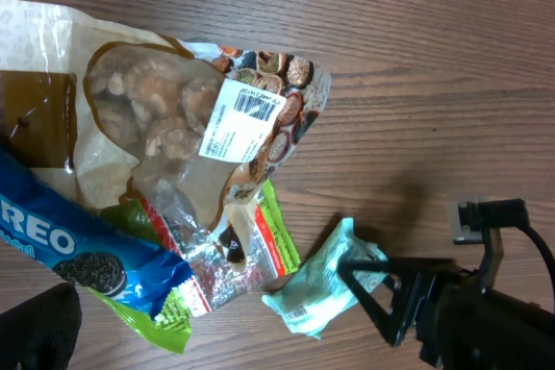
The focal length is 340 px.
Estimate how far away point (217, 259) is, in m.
0.287
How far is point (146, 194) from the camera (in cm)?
21.9
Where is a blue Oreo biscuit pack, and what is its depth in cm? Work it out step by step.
Location: (121, 265)
Edges: (35, 259), (72, 202)
Size in the image = sqrt((72 - 35)**2 + (259 - 202)**2) = 68 px
Physical size ~ 4.3 cm
Depth = focal length * physical size / size in the image = 340 * 4.3 / 68 = 21.5 cm
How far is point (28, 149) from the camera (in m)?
0.248
